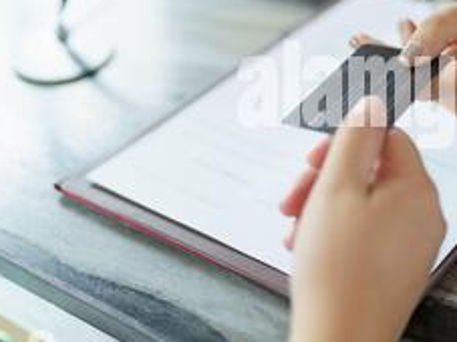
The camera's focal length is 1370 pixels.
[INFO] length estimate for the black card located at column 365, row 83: 8.9 cm
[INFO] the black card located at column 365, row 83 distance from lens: 71.6 cm
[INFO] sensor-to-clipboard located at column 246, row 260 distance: 71.1 cm
